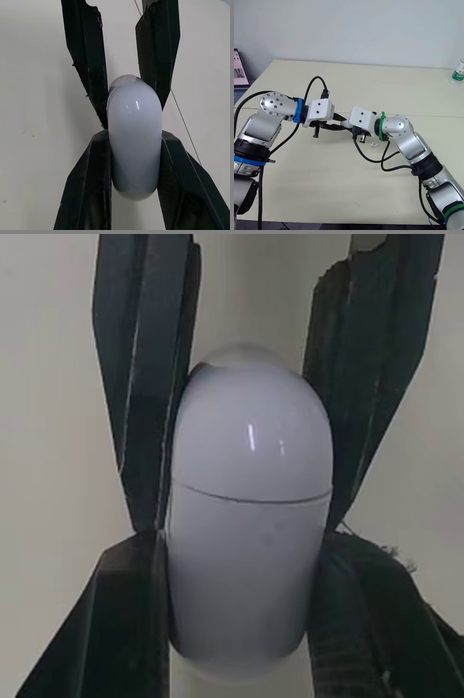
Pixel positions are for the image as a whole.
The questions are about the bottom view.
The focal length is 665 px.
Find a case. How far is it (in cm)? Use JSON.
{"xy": [249, 520], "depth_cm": 7.9}
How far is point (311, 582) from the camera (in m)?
0.085
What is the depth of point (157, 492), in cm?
9.5
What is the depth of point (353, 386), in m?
0.095
